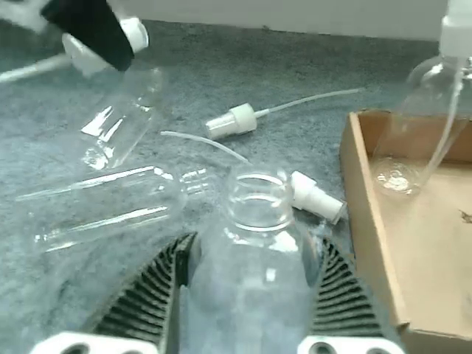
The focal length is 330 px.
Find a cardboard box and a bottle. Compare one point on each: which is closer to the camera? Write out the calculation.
Cardboard box: pixel (411, 241), depth: about 22.3 cm
Bottle: pixel (254, 262), depth: about 9.8 cm
Depths: 9.8 < 22.3
Closer: bottle
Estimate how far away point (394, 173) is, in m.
0.256
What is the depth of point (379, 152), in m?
0.255
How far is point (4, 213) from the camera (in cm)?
22.9
